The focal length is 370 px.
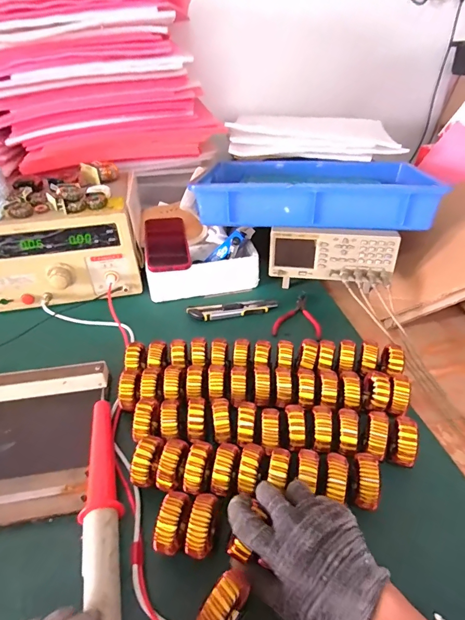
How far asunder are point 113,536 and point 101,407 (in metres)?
0.168

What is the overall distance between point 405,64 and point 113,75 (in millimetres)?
853

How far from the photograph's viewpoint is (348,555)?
293mm

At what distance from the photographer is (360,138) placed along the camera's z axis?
0.842 m

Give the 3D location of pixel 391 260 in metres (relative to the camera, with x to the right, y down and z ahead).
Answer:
(0.265, -0.082, 0.615)

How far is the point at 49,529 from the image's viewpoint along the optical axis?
377mm

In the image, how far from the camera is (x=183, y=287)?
696mm

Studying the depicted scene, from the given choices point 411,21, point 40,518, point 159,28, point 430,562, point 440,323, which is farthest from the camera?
point 411,21

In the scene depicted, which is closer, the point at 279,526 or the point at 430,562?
the point at 279,526

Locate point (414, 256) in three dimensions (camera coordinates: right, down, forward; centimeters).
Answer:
(33.1, -9.8, 67.3)

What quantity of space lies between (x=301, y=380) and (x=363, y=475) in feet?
0.434

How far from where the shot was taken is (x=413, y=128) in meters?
1.174

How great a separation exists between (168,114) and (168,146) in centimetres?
6.6

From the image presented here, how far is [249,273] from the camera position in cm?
70.6

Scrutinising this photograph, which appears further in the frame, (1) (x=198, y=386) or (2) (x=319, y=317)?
(2) (x=319, y=317)

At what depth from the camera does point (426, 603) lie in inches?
12.75

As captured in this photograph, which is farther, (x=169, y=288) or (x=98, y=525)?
(x=169, y=288)

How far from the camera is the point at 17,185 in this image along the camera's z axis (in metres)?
0.674

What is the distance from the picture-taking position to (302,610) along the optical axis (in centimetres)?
29.0

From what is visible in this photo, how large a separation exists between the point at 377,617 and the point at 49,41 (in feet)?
3.006

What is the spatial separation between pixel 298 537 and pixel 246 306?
0.410m

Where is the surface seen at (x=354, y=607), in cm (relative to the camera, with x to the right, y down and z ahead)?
(9.1, 22.2, 27.6)

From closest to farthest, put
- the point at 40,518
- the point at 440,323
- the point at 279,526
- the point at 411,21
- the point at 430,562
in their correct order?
the point at 279,526 < the point at 430,562 < the point at 40,518 < the point at 440,323 < the point at 411,21
